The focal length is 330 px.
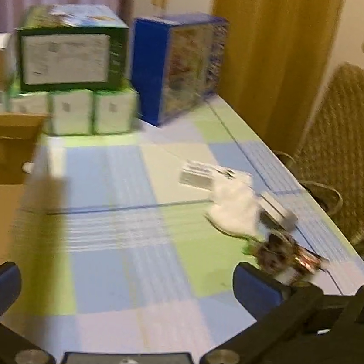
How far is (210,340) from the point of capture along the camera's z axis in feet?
1.135

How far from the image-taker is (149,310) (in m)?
0.364

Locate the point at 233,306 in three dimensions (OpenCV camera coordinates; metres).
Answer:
(0.070, 0.157, 0.391)

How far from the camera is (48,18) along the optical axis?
0.535 meters

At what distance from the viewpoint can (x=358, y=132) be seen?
920 millimetres

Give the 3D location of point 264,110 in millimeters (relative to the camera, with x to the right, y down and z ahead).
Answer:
(294, -247, 1094)

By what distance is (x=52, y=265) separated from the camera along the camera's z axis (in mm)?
384

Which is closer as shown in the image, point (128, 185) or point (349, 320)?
point (349, 320)

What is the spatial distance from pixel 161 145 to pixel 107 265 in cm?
31.7

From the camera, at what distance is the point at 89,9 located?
2.113ft

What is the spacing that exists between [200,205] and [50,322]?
303mm

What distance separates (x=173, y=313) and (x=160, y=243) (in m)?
0.115

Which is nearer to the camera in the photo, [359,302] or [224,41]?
[359,302]

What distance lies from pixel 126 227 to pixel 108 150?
20.3cm

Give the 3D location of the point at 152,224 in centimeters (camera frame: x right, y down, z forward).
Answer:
(-4.4, 6.3, 48.3)

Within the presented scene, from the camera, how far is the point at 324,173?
105.1cm

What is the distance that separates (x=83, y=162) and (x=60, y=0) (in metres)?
1.147

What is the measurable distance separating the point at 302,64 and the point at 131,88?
27.69 inches

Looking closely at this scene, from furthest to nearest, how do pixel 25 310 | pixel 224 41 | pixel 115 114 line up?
pixel 224 41 → pixel 115 114 → pixel 25 310

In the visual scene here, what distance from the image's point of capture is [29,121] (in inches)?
16.52

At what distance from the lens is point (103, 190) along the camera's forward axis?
0.522 metres

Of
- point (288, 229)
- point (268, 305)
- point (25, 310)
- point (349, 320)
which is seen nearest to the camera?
point (349, 320)

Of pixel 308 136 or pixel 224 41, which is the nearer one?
pixel 224 41
